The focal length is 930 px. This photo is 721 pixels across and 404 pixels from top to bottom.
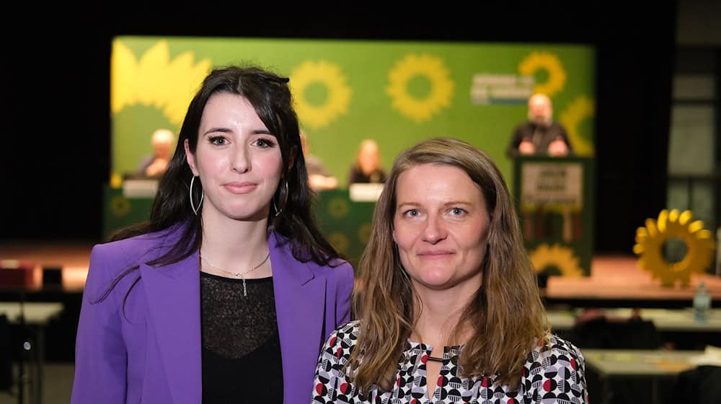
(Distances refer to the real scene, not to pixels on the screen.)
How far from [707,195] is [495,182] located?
11023mm

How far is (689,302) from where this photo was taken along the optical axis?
7.63 meters

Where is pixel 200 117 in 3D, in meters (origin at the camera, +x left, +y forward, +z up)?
(0.35, 2.02, 0.18)

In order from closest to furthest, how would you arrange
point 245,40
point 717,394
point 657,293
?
point 717,394
point 657,293
point 245,40

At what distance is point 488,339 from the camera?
5.69ft

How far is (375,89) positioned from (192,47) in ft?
7.53

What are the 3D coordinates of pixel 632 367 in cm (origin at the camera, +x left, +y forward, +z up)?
(-116, 398, -71)

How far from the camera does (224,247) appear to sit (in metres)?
2.07

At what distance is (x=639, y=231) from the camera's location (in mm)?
8523

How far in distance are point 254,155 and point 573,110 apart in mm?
10126

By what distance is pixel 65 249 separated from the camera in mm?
11078

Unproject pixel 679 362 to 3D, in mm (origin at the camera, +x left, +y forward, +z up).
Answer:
(-1411, 4117, -709)

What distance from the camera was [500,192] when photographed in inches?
70.1

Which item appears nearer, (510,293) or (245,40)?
(510,293)

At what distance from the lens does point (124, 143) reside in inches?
444

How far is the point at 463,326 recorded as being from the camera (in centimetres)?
179

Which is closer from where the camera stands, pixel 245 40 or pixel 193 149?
pixel 193 149

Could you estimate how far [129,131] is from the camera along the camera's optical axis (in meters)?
11.3

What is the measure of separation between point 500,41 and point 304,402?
982 centimetres

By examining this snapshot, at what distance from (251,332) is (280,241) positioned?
240mm

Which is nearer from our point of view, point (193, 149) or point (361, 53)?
point (193, 149)

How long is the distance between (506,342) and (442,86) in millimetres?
10022

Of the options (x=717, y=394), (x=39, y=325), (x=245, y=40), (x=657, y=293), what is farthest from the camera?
(x=245, y=40)
